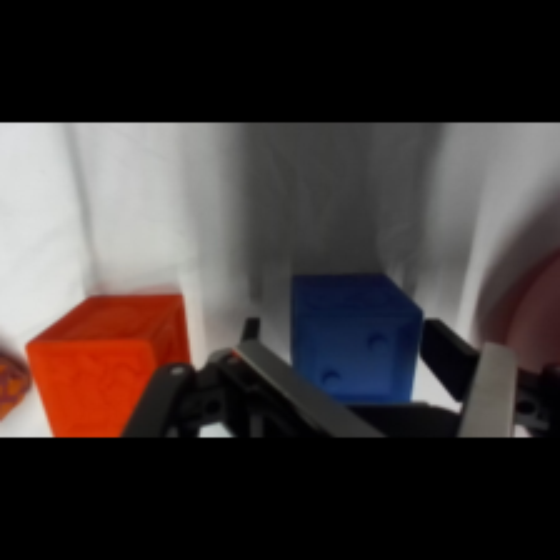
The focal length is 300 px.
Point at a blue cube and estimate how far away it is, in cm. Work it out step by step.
Location: (353, 341)
Endpoints: (291, 340), (418, 340)
Size in the image = 418 − 291 = 127 px
Physical size ≈ 5.8 cm
Depth = focal length × physical size ÷ size in the image = 300 × 5.8 ÷ 127 = 13.7 cm
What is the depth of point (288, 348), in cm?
19.3
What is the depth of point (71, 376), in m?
0.139
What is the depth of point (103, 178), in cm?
15.9
